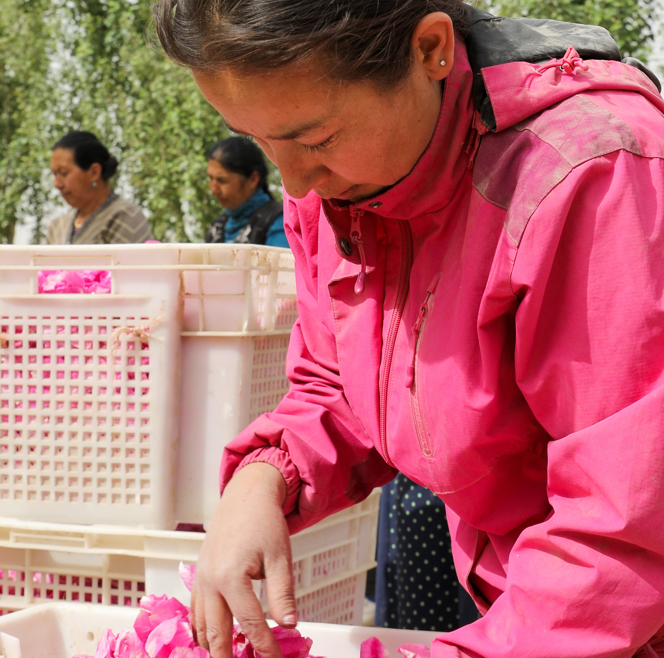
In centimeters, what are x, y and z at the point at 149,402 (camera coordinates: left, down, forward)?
(36, 14, 194)

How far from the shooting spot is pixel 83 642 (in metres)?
1.70

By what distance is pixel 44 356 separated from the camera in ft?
6.49

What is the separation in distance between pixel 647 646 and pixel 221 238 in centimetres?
420

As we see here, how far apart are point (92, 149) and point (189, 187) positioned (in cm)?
460

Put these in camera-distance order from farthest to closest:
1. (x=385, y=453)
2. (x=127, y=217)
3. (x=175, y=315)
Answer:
1. (x=127, y=217)
2. (x=175, y=315)
3. (x=385, y=453)

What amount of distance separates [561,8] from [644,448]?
8.79 meters

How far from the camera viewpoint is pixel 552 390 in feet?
3.22

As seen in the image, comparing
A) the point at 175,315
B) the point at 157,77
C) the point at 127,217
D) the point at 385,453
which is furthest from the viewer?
the point at 157,77

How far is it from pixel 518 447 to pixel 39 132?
10.9 metres

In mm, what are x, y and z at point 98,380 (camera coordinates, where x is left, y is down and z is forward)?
(457, 101, 1946)

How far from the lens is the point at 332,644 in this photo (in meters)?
1.61

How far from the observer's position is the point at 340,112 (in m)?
1.00

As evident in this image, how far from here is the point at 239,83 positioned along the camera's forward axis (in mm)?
1001

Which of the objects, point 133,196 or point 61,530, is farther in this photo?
point 133,196

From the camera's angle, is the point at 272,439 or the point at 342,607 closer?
the point at 272,439

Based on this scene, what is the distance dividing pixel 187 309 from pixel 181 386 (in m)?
0.16

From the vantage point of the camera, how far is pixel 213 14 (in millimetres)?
996

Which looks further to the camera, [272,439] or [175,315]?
[175,315]

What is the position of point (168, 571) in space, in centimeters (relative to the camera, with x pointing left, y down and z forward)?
(31, 46, 191)

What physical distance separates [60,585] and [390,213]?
1299mm

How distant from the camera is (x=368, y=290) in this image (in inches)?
46.7

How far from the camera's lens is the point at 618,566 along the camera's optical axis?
0.91 metres
